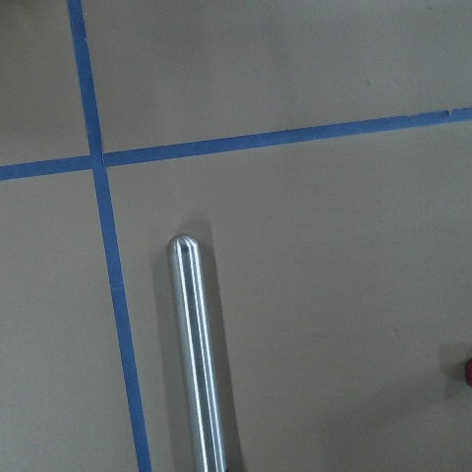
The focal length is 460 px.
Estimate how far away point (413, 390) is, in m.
0.36
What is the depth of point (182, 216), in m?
0.33
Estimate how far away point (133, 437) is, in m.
0.34
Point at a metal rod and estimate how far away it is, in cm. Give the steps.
Location: (185, 263)
Opposite edges: (182, 356), (212, 352)
Size in pixels = sqrt((212 - 182)^2 + (356 - 352)^2) = 30 px
True size ≈ 2.2 cm
Distance = focal length * true size / size in pixels = 460 * 2.2 / 30 = 33.7 cm
